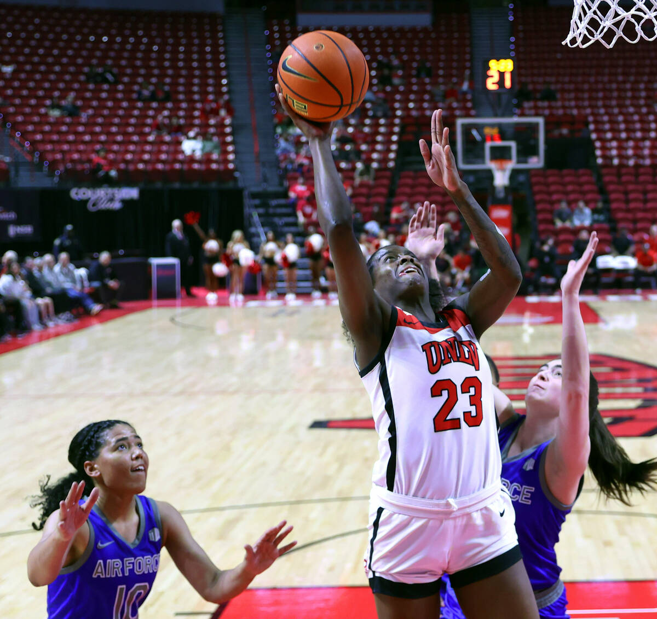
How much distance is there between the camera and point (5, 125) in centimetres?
1948

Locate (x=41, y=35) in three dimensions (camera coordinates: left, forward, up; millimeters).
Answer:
(8086, 22641, 7731)

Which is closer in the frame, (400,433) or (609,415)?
(400,433)

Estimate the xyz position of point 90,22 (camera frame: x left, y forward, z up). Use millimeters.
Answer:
(6971, 23516, 8415)

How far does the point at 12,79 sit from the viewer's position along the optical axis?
69.4 ft

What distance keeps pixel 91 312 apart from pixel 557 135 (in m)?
11.9

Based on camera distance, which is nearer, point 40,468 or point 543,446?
point 543,446

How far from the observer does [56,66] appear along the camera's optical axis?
71.9 ft

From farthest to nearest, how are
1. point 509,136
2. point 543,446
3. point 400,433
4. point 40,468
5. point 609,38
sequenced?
1. point 609,38
2. point 509,136
3. point 40,468
4. point 543,446
5. point 400,433

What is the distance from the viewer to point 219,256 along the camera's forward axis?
1795 centimetres

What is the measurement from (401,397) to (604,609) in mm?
1812

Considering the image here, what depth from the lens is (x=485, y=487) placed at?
6.73ft

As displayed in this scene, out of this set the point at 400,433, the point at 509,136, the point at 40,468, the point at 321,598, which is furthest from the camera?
the point at 509,136

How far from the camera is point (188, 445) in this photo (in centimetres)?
599

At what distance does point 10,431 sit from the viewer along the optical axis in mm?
6504

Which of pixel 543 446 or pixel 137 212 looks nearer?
pixel 543 446

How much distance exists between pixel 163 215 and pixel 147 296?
2263 millimetres

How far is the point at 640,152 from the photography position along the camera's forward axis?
19797 mm

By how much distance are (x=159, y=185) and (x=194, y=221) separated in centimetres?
129

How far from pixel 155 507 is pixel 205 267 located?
51.8 feet

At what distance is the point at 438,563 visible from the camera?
196cm

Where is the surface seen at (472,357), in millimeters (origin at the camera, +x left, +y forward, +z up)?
(-380, 2115, -126)

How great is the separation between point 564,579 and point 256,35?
23.1 meters
